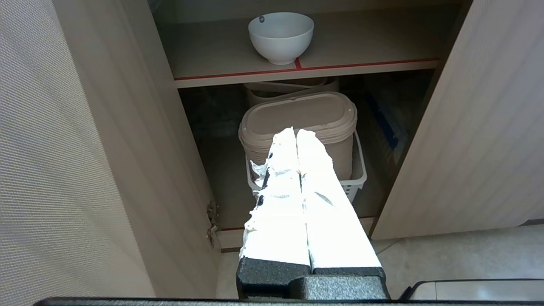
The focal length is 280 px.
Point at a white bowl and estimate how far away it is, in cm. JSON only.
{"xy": [280, 30], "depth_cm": 53.0}
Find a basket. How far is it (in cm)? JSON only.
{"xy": [352, 185], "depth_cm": 59.9}
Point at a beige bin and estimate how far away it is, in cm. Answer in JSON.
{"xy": [321, 113], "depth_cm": 55.0}
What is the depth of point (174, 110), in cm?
45.5
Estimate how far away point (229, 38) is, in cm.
59.3
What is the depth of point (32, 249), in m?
0.192
